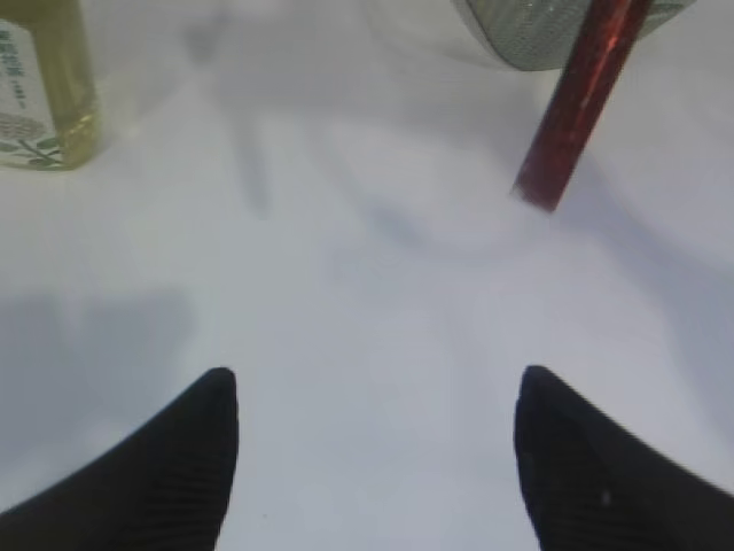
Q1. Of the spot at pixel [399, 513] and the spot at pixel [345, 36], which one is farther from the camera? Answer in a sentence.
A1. My answer is the spot at pixel [345, 36].

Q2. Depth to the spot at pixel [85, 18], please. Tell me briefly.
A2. Approximately 337 mm.

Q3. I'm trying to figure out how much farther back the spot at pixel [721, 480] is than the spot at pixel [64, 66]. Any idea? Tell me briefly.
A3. 149 mm more distance.

